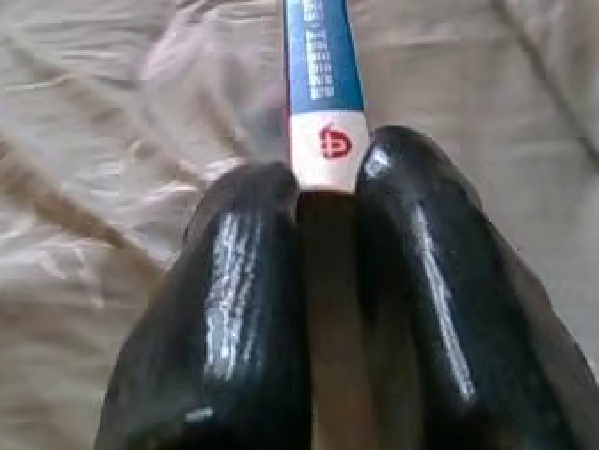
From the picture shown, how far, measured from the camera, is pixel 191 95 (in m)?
0.45

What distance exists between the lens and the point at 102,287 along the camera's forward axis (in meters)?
0.34

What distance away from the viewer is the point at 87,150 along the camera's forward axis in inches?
16.30

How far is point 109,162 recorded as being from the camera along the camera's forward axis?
15.88 inches

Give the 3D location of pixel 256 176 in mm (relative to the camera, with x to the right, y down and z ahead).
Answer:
(-5, -6, 82)

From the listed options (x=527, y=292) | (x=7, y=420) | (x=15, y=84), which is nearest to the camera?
(x=527, y=292)

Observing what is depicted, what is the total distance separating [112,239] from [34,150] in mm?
104

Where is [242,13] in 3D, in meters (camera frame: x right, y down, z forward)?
(-0.043, -0.160, 0.524)

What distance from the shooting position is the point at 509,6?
0.47m

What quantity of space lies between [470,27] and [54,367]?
346mm

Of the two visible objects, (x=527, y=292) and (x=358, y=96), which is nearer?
(x=527, y=292)

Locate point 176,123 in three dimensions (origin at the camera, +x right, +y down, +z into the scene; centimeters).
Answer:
(-7.5, -6.2, 42.8)

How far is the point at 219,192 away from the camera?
0.08 m

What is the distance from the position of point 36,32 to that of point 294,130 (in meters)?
0.48

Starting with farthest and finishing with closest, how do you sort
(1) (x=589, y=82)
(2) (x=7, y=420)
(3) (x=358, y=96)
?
(1) (x=589, y=82) → (2) (x=7, y=420) → (3) (x=358, y=96)

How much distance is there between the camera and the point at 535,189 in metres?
0.38

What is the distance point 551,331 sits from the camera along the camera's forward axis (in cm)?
6.7

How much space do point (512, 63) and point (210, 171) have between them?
0.21 meters

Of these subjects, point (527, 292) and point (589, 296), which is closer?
point (527, 292)

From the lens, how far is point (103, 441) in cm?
6.5

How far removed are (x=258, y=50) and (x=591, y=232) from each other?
0.25 m

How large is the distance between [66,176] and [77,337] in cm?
11.0
